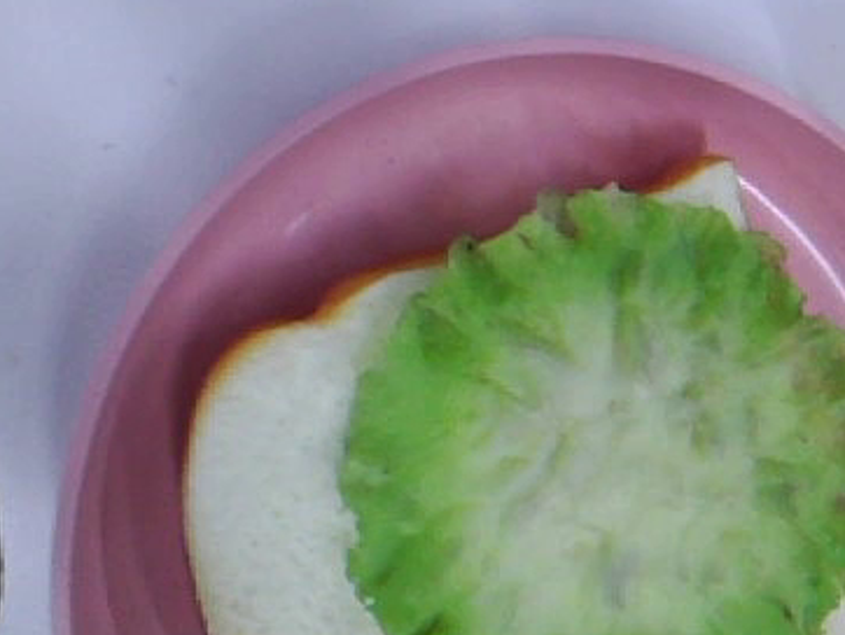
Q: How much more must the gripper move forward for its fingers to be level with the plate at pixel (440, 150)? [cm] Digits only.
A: 13.2
